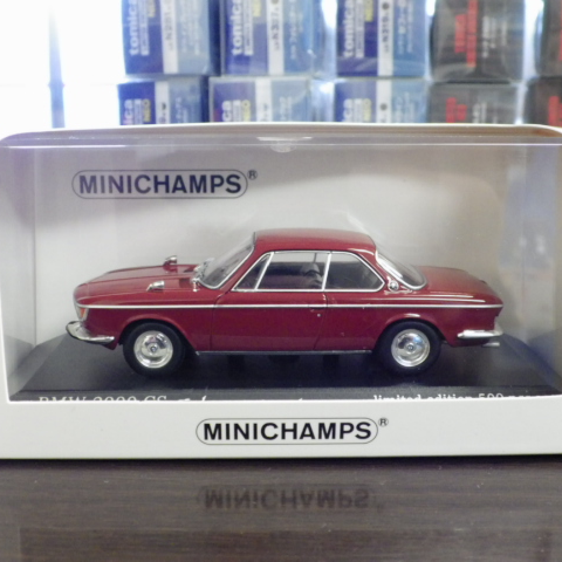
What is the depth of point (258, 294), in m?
0.204
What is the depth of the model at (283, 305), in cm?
22.0
